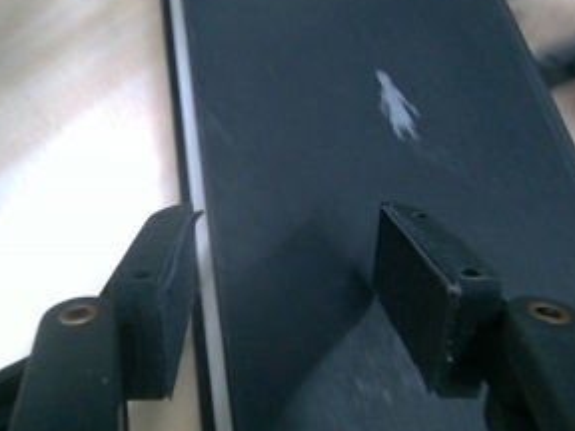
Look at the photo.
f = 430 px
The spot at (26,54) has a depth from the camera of 13.8cm.
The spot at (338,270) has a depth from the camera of 12.1cm.
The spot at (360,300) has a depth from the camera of 11.8cm.
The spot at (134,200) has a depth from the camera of 13.4cm.
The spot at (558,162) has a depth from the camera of 17.0cm.
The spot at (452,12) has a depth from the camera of 18.5cm.
